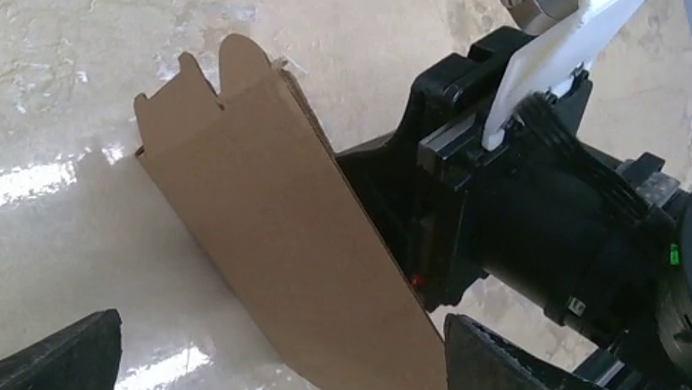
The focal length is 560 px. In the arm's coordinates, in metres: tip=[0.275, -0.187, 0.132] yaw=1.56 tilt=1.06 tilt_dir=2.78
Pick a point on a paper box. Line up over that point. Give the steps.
Paper box: pixel (287, 271)
Spot straight below the gripper: (145, 312)
Error right in the image: about 0.039 m
Error up in the image: about 0.018 m
Image right, in the arm's axes = (cos(yaw), sin(yaw)) = (cos(1.56), sin(1.56)) = (0.011, 1.000)
Image up, in the arm's axes = (-sin(yaw), cos(yaw)) = (-1.000, 0.011)
Move = error right * image right + error up * image up = 0.039 * (0.011, 1.000) + 0.018 * (-1.000, 0.011) = (-0.018, 0.039) m
New position = tip + move = (0.275, -0.187) + (-0.018, 0.039) = (0.257, -0.148) m
Distance to move = sqrt((-0.018)^2 + 0.039^2) = 0.043 m
Lined up to begin with (within 0.02 m)? 0.043 >= 0.02, so no
